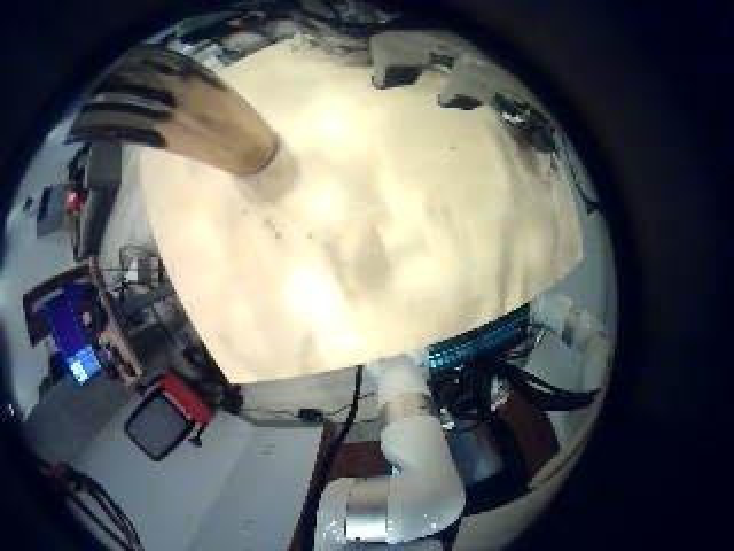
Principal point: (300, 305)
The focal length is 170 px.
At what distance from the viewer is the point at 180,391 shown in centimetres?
107.3

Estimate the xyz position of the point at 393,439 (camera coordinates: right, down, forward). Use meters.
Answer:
(0.123, 0.183, 0.178)

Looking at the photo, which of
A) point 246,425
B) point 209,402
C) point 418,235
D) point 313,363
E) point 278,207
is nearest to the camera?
point 418,235

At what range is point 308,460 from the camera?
3.604 feet

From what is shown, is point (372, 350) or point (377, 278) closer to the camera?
point (377, 278)

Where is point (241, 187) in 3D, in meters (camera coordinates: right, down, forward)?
(-0.106, -0.207, 0.252)

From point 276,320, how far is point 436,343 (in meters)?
0.36

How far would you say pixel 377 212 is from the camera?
0.728 feet

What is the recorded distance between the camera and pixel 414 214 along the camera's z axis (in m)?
0.21

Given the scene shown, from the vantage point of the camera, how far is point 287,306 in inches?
12.40

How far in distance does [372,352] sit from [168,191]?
0.57m

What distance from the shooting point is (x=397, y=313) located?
0.880 ft

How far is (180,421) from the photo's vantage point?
113.4 centimetres

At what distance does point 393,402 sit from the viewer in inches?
9.11

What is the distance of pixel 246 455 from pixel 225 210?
200.4cm

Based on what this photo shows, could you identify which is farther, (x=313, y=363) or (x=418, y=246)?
(x=313, y=363)

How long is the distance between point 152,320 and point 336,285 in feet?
7.06

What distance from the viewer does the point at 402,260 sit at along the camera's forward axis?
9.33 inches

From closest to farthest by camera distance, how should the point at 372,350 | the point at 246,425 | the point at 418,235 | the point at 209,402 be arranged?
the point at 418,235
the point at 372,350
the point at 209,402
the point at 246,425

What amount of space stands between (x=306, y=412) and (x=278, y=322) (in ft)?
4.87

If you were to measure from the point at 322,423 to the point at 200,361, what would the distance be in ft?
4.46

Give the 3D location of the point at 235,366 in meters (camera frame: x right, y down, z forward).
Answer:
(-0.177, 0.159, 0.418)

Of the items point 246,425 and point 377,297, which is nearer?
point 377,297
